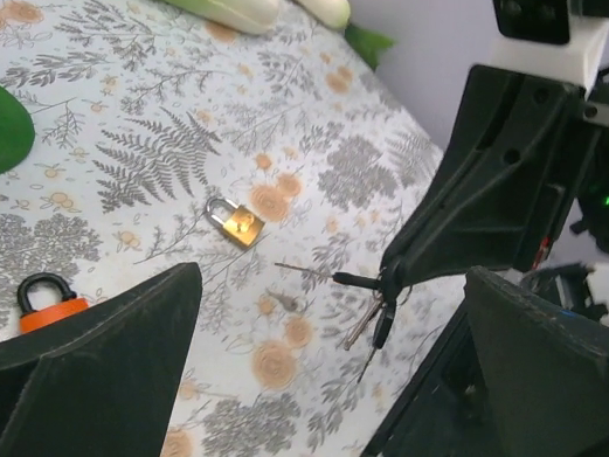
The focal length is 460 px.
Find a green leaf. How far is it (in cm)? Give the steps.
Pixel: (369, 43)
Edges: (346, 27), (381, 53)
Apparent size = √((381 − 346)² + (53 − 27)²) = 44 px
Actual size ≈ 7.4 cm
Depth = focal length × actual size / apparent size = 460 × 7.4 / 44 = 77.4 cm
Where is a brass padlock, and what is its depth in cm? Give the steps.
Pixel: (244, 227)
Edges: (208, 200), (256, 237)
Apparent size = √((256 − 208)² + (237 − 200)²) = 61 px
Actual size ≈ 5.9 cm
Depth = focal length × actual size / apparent size = 460 × 5.9 / 61 = 44.5 cm
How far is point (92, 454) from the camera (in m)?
0.085
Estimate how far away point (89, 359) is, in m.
0.084
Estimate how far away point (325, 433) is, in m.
0.387
